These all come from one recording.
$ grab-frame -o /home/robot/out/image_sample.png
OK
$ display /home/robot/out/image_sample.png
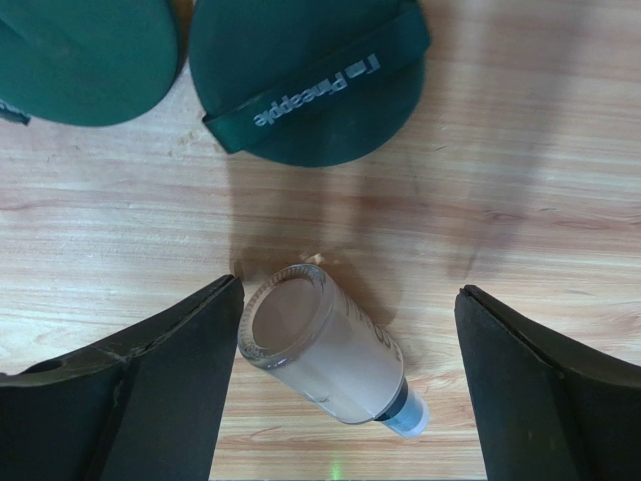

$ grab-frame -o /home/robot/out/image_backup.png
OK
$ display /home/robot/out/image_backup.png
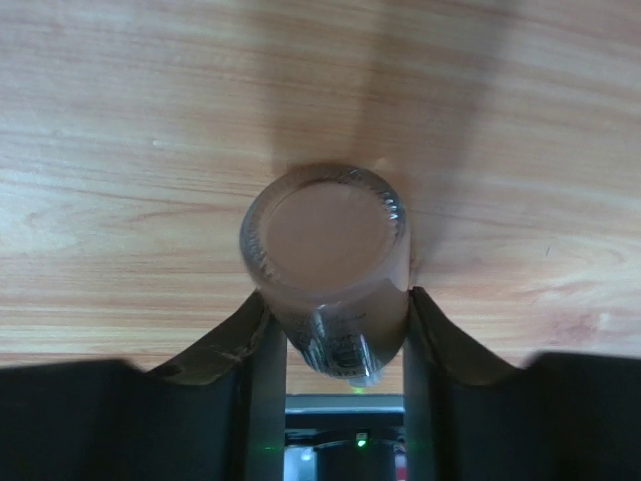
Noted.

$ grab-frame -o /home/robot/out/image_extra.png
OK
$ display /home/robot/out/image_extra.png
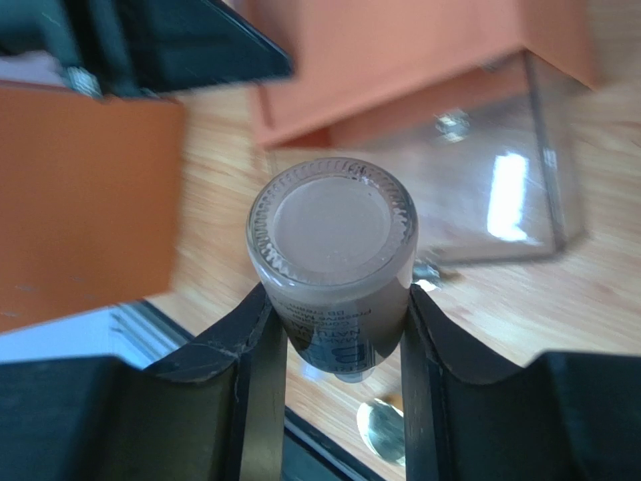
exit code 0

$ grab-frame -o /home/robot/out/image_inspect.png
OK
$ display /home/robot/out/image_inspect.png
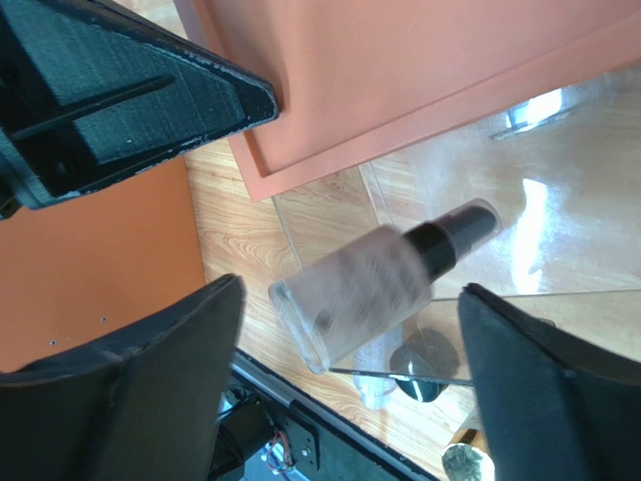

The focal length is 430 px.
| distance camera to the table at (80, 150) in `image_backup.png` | 9.9 centimetres. |
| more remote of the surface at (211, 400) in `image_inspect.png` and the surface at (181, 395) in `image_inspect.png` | The surface at (211, 400) in `image_inspect.png`. |
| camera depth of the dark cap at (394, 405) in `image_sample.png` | 15.2 centimetres. |
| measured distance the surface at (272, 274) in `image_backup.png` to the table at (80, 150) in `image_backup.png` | 5.1 centimetres. |
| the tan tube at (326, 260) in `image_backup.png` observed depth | 9.2 centimetres. |
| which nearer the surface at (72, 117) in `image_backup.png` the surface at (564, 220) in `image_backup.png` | The surface at (72, 117) in `image_backup.png`. |
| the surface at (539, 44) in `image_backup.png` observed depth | 7.6 centimetres. |
